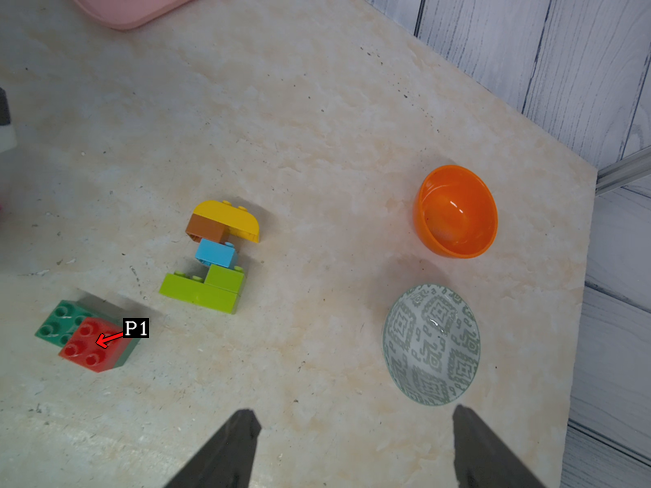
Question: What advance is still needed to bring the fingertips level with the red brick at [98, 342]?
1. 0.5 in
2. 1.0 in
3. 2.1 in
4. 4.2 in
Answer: 4. 4.2 in

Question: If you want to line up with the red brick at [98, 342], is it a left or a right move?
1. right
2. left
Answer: 2. left

